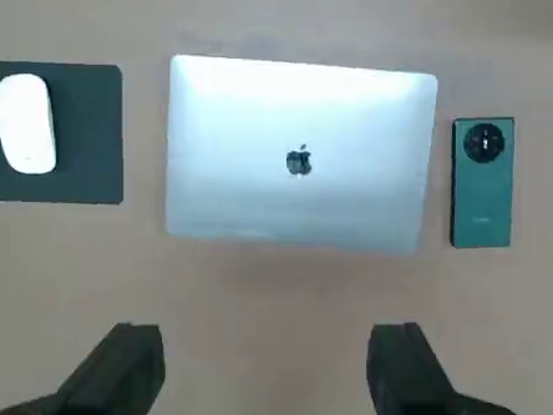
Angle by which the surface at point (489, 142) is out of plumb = 90 degrees
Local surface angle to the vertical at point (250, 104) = 90 degrees
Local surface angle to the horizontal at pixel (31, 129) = 7 degrees
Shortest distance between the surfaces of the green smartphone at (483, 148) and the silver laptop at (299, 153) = 27 mm
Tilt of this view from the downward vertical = 12 degrees
